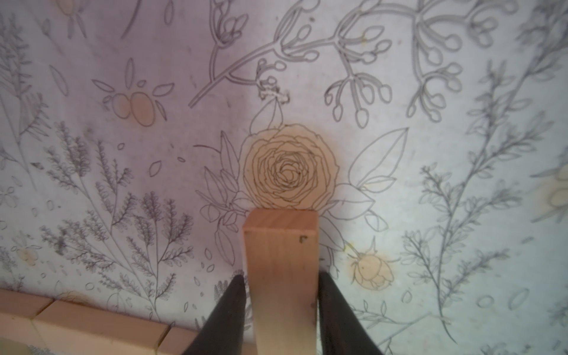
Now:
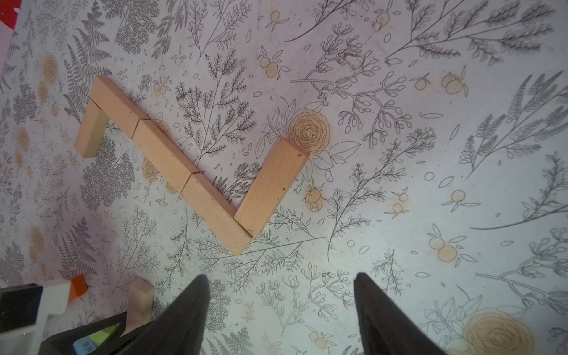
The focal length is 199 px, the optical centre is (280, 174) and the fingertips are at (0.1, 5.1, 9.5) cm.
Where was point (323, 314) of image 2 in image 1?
out of view
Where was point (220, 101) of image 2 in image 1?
[112, 217]
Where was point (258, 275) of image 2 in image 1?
out of view
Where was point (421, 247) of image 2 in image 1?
out of view
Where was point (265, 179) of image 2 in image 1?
[269, 308]
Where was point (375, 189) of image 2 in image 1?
[488, 193]
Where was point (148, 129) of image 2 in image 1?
[54, 326]
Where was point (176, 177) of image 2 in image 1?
out of view
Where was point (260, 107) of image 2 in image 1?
[176, 186]
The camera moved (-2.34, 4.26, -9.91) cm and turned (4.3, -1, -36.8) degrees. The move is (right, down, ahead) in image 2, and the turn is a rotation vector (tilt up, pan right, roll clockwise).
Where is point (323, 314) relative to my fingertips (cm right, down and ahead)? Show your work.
In image 1: out of view, so can't triangulate
Depth by eye: about 19.4 cm
Right of the camera: about 4.2 cm
Down from the camera: about 12.8 cm
From the fingertips = (right, down, depth) - fingertips = (4.2, 12.8, 19.4) - (0.1, 5.1, 9.5) = (4.1, 7.7, 9.9) cm
Between the fingers? no
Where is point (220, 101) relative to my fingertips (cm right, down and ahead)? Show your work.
In image 1: (112, 217)
Lens distortion: small
Corrected for the turn = (112, 217) rotated by (-4.3, 1, 36.8) degrees = (121, 124)
Parallax in x = 121 - 220 = -99 px
Pixels from centre = 121 - 280 = -159 px
Depth = (focal length * move right - pixels from centre * move ahead) / parallax = (199 * (-2.34) - (-159) * (-9.91)) / (-99) = (-465.66 - 1575.69) / (-99) = -2041.35 / (-99) = 20.6 cm
Right of the camera: about -6.3 cm
Down from the camera: about -7.1 cm
From the fingertips = (right, down, depth) - fingertips = (-6.3, -7.1, 20.6) - (0.1, 5.1, 9.5) = (-6.4, -12.2, 11.1) cm
Between the fingers? no
